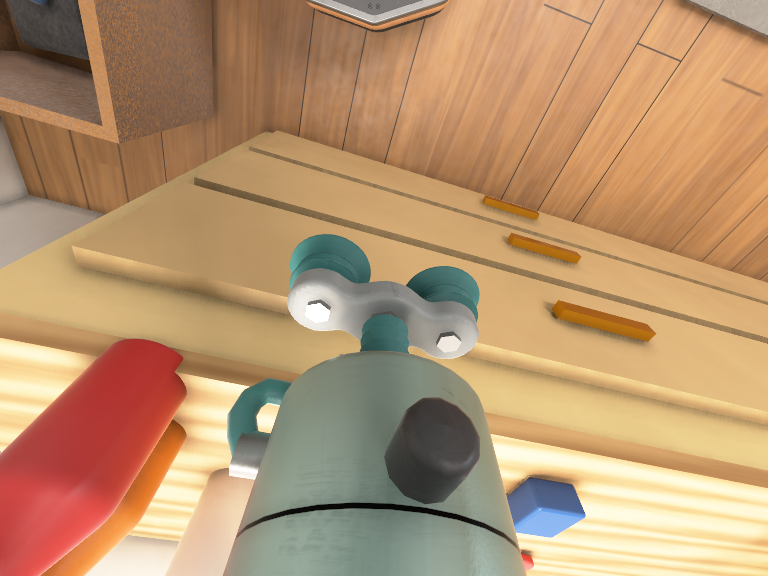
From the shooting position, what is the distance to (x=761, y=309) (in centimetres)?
88.7

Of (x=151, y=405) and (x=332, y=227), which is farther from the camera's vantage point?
(x=332, y=227)

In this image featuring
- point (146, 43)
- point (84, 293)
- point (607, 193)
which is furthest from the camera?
point (607, 193)

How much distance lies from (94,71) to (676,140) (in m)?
1.471

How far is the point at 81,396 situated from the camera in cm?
23.3

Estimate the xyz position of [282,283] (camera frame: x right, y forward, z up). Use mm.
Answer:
(-124, 388, 5)

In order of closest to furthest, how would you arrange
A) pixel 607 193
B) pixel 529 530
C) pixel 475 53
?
pixel 529 530, pixel 475 53, pixel 607 193

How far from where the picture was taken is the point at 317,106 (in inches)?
37.44

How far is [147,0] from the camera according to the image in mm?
609

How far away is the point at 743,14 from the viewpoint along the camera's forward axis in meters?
0.793

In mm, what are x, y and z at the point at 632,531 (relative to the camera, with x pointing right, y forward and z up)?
(359, 461, -352)

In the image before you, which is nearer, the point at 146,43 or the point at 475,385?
the point at 475,385

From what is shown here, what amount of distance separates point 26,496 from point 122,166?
4.014ft

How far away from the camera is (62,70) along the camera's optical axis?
0.814 meters

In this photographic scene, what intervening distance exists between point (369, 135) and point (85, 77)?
74.8cm

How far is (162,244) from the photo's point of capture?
382mm

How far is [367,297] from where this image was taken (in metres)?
0.107

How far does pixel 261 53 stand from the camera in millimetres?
881

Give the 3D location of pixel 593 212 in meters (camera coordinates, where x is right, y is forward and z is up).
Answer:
(0.734, 1.116, 0.265)

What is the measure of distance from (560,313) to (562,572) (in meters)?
0.480

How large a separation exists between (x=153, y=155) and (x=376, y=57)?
779mm

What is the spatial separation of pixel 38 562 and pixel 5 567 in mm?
14

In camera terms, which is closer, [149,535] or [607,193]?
[149,535]
